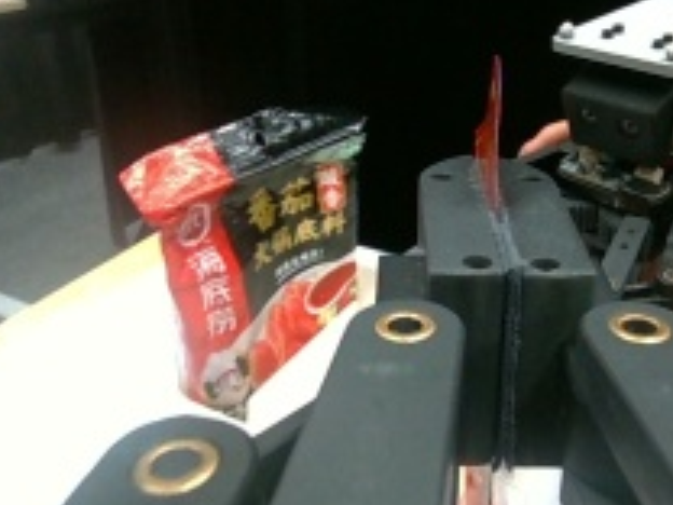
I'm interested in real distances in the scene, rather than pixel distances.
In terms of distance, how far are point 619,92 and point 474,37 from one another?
3.107 feet

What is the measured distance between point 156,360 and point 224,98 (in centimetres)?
111.3

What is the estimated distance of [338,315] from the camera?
0.503 meters

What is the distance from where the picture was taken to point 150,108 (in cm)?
163.4

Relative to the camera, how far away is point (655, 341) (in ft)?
0.232

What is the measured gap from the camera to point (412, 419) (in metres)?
0.064

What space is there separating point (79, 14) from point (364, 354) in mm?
1520

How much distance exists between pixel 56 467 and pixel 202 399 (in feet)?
0.361

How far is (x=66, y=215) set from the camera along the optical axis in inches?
90.14

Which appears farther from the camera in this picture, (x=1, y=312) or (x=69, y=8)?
(x=1, y=312)

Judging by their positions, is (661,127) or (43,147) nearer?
(661,127)

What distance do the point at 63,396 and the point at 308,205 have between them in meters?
0.235

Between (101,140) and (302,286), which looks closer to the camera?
(302,286)

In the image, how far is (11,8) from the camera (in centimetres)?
137.1

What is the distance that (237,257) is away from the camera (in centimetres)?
42.8

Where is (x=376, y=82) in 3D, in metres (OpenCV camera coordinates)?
(0.079, -0.317, 1.314)

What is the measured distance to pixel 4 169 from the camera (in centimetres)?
261.0

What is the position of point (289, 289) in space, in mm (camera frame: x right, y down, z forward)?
(-29, 24, 472)

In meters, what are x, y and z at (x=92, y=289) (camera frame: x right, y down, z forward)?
(-0.220, 0.034, 0.680)

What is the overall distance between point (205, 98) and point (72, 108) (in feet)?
4.303

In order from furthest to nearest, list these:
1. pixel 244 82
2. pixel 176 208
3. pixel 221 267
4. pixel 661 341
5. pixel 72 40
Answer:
pixel 72 40 > pixel 244 82 > pixel 221 267 > pixel 176 208 > pixel 661 341

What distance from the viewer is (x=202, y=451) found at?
6.2 cm

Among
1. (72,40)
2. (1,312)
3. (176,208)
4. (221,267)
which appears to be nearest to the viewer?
(176,208)
